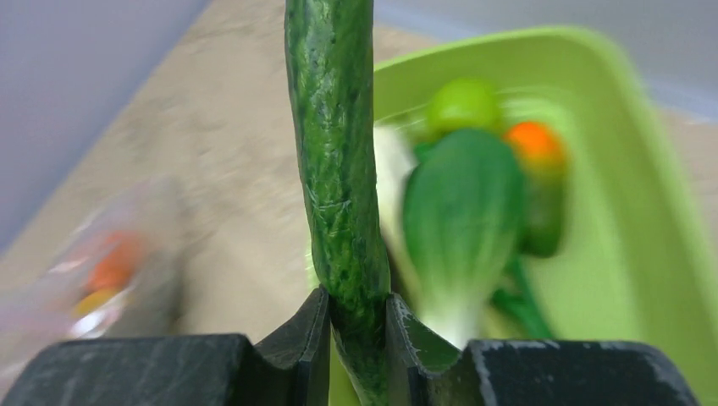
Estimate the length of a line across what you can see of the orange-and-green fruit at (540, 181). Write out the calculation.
Physical size ≈ 11.9 cm
Edges: (531, 122), (553, 254)
Size in the image = √((553 − 531)² + (254 − 122)²) = 134 px
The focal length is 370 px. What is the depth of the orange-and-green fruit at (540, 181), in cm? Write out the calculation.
Depth = focal length × physical size / size in the image = 370 × 11.9 / 134 = 32.9 cm
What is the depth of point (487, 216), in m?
0.27
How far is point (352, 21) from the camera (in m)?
0.10
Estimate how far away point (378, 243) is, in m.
0.13
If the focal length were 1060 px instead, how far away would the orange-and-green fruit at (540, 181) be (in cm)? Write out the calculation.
Depth = focal length × physical size / size in the image = 1060 × 11.9 / 134 = 94.1 cm
